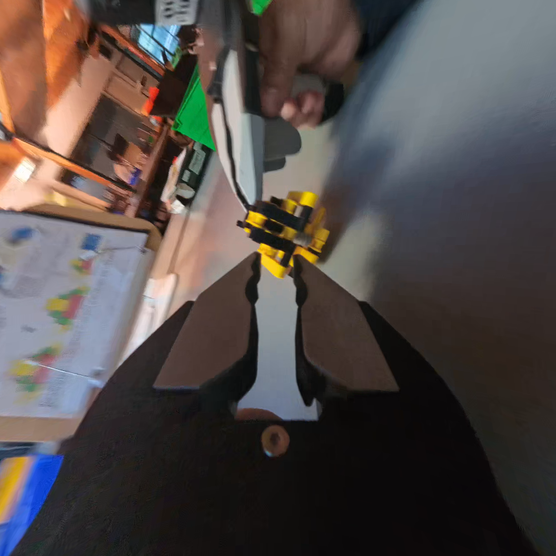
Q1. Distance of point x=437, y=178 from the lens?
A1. About 5.3 inches.

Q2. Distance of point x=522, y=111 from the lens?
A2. About 4.5 inches.

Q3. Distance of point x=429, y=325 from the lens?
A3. About 4.5 inches.

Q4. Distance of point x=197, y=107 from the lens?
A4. About 16.1 inches.

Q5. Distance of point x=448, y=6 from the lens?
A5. About 6.6 inches.

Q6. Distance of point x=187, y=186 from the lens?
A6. About 21.9 inches.

